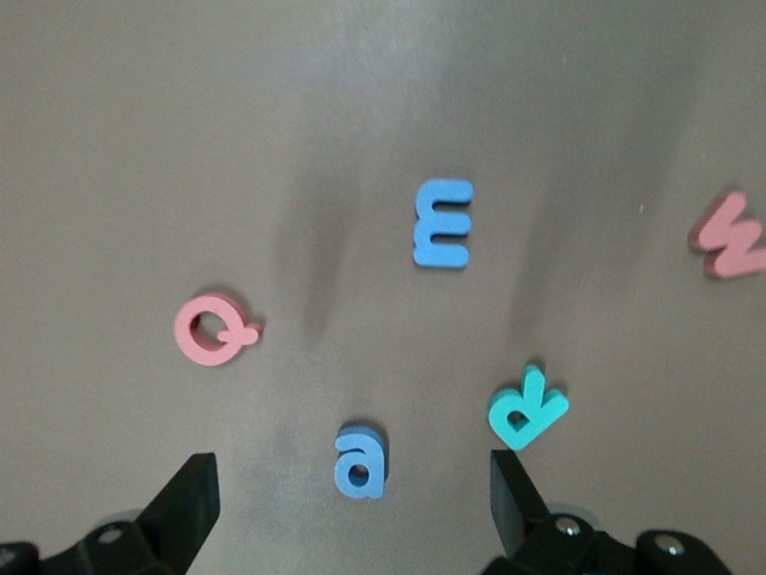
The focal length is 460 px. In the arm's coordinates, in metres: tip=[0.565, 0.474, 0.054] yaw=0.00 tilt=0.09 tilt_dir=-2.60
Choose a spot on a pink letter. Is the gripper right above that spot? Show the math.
Pink letter: pixel (730, 236)
Going straight down, the gripper lands at: (370, 397)
Gap right in the image ≈ 0.154 m
Gap up in the image ≈ 0.074 m
Image right, in the arm's axes = (cos(yaw), sin(yaw)) = (cos(0.00), sin(0.00)) = (1.000, 0.000)
Image up, in the arm's axes = (-sin(yaw), cos(yaw)) = (0.000, 1.000)
Move = gap right × image right + gap up × image up = 0.154 × (1.000, 0.000) + 0.074 × (0.000, 1.000) = (0.154, 0.074) m
Goal = tip + move = (0.565, 0.474) + (0.154, 0.074) = (0.719, 0.548) m
Distance to move = √(0.154² + 0.074²) = 0.171 m
Lined up (within 0.02 m)? 0.171 ≥ 0.02, so no
